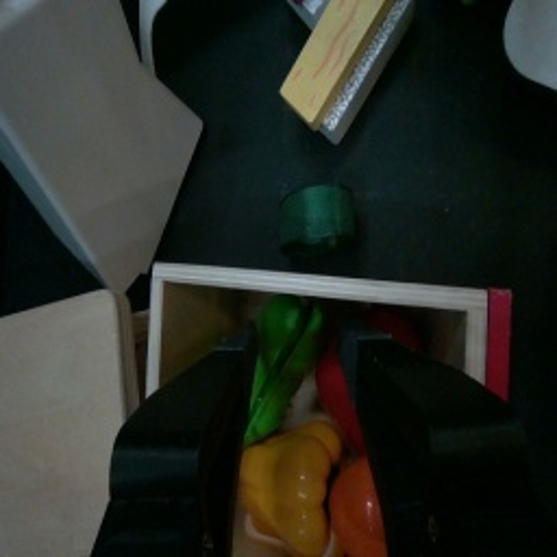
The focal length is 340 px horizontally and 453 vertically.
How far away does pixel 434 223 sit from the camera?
0.638 ft

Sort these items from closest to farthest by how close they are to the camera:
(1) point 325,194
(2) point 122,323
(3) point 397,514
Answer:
(3) point 397,514 → (2) point 122,323 → (1) point 325,194

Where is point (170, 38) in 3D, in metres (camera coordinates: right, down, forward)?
(-0.078, -0.131, 0.243)

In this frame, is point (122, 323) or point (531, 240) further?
point (531, 240)

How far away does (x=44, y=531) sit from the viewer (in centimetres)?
13.8

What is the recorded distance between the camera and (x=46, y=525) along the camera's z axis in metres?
0.137

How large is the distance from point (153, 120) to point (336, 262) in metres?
0.124

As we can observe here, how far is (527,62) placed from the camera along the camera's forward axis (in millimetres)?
154

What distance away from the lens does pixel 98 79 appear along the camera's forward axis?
162mm

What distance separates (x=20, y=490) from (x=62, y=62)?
13.8cm

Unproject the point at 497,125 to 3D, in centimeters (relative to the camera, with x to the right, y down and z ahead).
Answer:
(12.0, -6.4, 18.6)

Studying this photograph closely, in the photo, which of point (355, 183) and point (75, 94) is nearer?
point (75, 94)

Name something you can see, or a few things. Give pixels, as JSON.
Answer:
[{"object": "green pea", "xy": [283, 360]}]

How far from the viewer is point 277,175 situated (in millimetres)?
221

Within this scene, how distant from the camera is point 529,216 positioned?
0.181 metres

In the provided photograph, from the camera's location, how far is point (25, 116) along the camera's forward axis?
141mm

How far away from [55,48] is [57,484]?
0.445ft
